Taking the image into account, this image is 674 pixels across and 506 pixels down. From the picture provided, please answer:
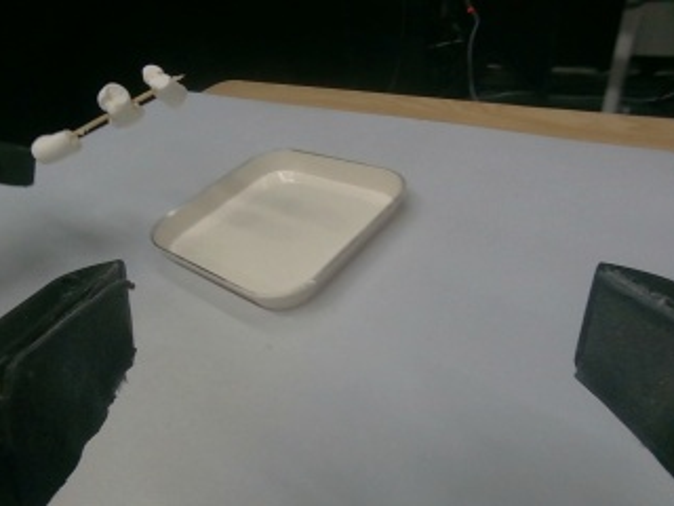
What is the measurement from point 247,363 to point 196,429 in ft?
0.140

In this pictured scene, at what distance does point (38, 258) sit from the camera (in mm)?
360

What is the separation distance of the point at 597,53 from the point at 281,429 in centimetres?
180.4

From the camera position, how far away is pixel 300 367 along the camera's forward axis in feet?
0.788

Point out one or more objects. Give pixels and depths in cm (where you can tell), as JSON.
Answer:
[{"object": "tray", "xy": [228, 279]}, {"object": "skewer", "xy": [110, 112], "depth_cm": 27.5}]

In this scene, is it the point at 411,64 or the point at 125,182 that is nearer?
the point at 125,182

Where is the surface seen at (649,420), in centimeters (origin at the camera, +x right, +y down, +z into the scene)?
(5.1, 2.8, 7.8)

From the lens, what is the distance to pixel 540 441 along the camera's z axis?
194 mm

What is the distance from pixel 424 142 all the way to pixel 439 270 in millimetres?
168

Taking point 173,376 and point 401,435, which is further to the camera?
point 173,376

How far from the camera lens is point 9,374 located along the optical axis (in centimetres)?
5.5

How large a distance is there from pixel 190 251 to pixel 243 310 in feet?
0.270

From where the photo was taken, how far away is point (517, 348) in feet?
0.756

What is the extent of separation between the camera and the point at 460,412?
209 millimetres

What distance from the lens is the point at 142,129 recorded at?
0.549 metres

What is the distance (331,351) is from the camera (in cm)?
24.5

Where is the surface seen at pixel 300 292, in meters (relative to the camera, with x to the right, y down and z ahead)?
(-0.021, 0.022, 0.261)

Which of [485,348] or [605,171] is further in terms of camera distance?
[605,171]
